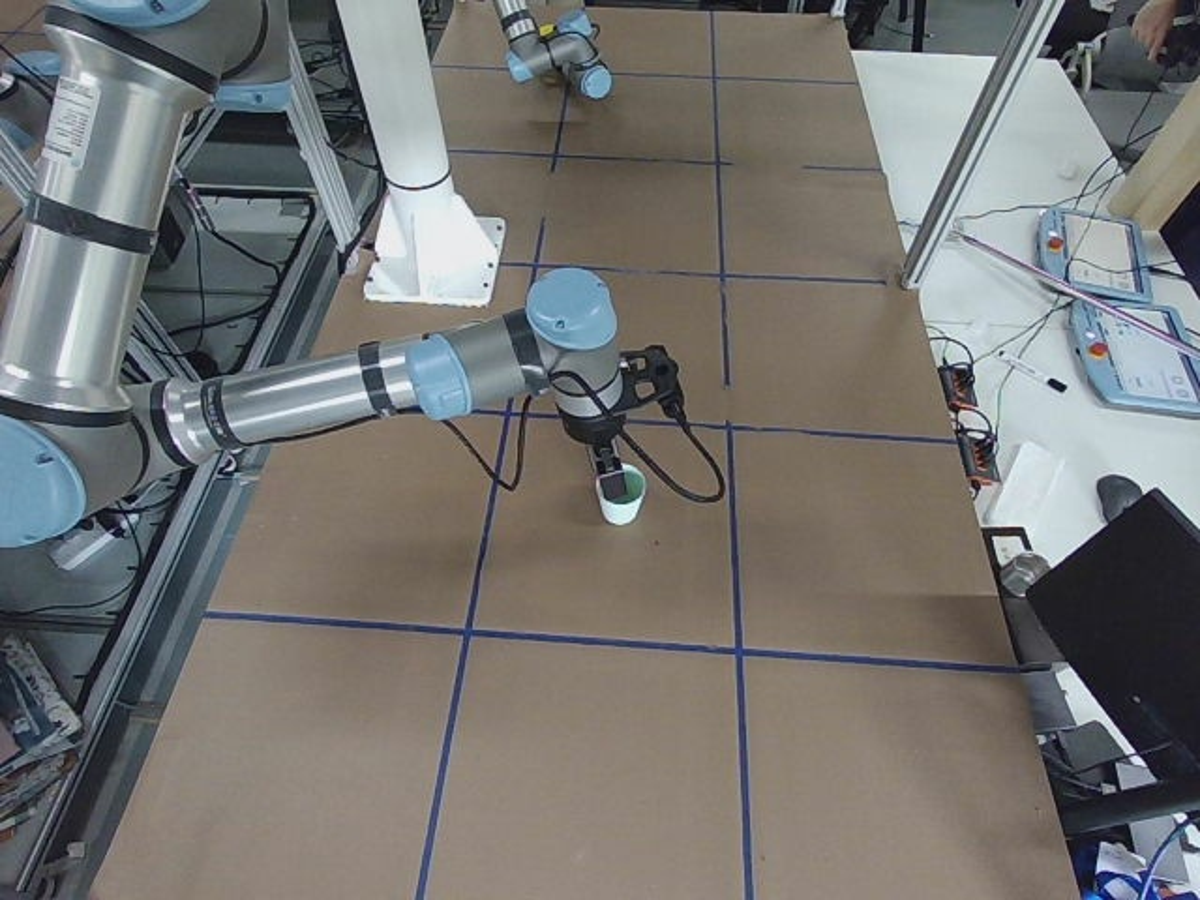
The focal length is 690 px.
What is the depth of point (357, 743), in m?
0.936
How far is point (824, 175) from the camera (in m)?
1.666
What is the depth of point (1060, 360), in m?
1.471
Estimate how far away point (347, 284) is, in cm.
144.7
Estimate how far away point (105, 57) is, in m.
0.512
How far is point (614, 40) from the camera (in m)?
2.050
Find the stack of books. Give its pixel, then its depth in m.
(40, 732), 1.520 m
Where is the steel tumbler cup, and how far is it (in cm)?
(1020, 572), 108.8 cm
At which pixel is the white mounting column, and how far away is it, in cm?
(426, 244), 136.0 cm
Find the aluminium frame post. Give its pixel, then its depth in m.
(985, 139), 1.149 m
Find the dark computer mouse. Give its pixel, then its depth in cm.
(1114, 492), 125.4 cm
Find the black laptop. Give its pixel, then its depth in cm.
(1125, 606), 82.5 cm
